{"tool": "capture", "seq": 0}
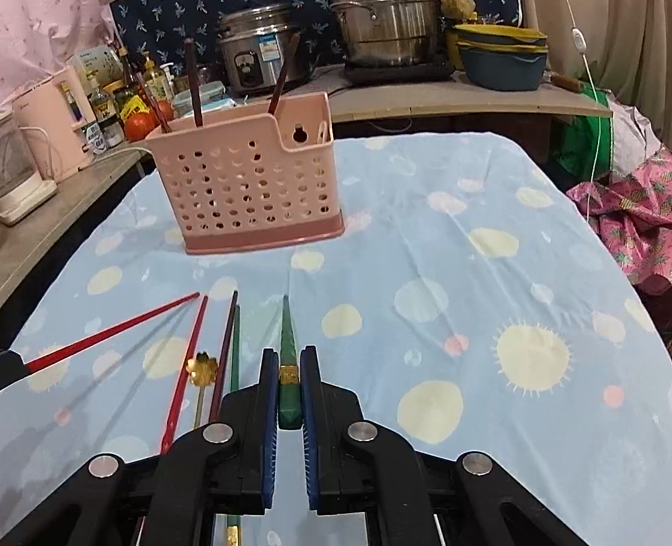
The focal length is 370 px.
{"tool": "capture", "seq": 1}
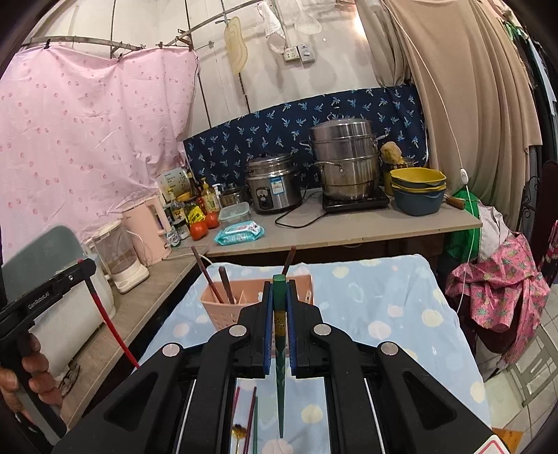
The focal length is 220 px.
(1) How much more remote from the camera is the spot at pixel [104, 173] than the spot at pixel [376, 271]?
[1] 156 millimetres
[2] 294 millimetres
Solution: [1]
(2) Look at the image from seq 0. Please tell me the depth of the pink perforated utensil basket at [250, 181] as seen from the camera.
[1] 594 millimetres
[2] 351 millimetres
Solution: [2]
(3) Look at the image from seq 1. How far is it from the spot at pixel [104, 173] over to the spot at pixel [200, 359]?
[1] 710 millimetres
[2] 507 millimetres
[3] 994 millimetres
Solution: [3]
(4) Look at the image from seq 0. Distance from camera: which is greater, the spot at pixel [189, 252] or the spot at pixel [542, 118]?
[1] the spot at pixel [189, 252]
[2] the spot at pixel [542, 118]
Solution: [2]
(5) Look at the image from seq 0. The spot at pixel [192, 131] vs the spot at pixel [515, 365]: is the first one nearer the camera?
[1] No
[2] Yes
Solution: [1]
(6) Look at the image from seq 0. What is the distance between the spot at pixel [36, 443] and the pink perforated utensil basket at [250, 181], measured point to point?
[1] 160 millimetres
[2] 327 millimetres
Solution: [2]
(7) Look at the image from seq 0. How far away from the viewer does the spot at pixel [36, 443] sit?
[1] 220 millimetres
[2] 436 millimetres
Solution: [1]
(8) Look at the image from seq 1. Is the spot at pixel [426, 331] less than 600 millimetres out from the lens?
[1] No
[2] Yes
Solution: [2]
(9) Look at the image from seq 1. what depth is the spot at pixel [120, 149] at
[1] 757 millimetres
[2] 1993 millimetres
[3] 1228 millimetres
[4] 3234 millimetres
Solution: [1]
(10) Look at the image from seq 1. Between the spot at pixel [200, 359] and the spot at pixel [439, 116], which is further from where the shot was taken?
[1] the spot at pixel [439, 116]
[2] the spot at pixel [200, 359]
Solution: [1]
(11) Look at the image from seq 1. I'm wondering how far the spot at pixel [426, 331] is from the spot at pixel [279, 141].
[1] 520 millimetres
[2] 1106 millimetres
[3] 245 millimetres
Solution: [2]
